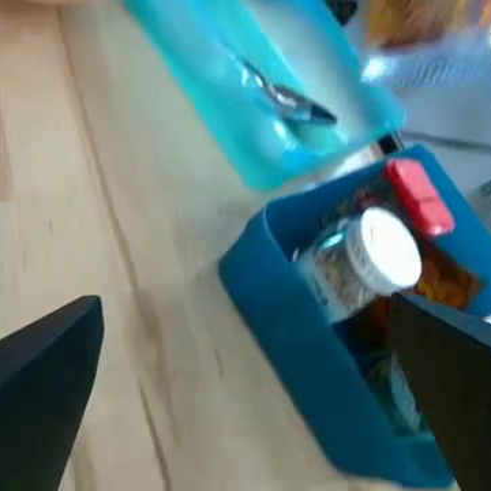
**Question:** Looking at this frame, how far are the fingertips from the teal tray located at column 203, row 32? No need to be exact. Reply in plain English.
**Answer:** The separation between the fingertips and the teal tray located at column 203, row 32 measures 12 in.

